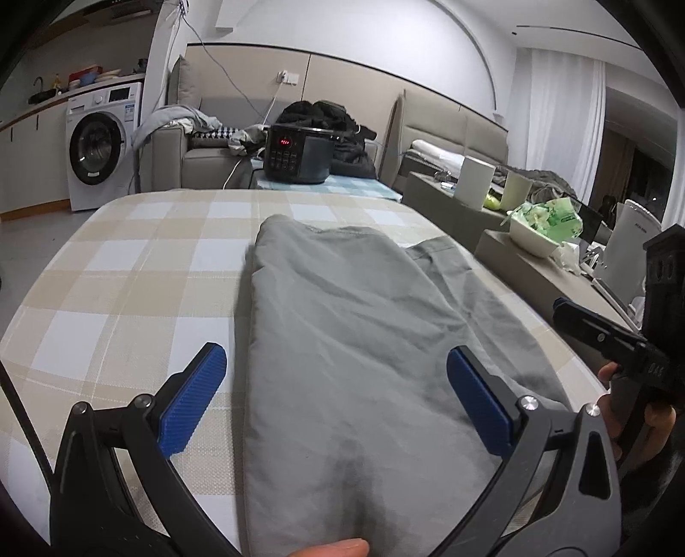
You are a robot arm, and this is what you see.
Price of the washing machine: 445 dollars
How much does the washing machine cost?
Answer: The washing machine costs 445 dollars.
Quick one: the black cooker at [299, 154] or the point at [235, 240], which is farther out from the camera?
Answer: black cooker at [299, 154]
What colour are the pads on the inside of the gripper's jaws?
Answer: The pads are blue.
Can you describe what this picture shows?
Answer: A gripper with two jaws is held over a grey piece of fabric lying on a table with a checked cloth. Behind it are a black cooker with a red display, a sofa with clothes on it and a white front-loading washing machine. On the right are a bowl with a green packet in it, some cups and a hand holding another black gripper-like device.
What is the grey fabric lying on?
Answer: A table covered with a beige and white checked cloth.
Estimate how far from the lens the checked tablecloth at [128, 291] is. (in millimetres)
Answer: 234
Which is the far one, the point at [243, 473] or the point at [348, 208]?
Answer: point at [348, 208]
